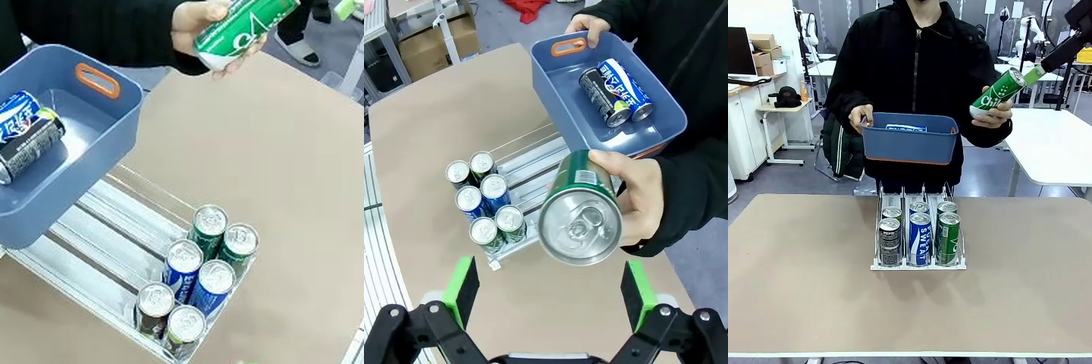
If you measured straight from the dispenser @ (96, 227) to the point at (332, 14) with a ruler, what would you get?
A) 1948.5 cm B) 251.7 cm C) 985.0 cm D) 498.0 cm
B
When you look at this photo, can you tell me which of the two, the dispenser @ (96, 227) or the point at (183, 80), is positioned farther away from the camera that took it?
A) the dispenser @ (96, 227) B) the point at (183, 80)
B
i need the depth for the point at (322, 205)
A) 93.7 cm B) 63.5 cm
A
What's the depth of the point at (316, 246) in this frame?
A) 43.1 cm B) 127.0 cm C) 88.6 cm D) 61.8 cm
C
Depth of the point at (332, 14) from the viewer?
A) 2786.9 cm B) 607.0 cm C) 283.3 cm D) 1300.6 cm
C
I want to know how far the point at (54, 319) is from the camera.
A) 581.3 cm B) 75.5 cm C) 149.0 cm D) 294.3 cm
B
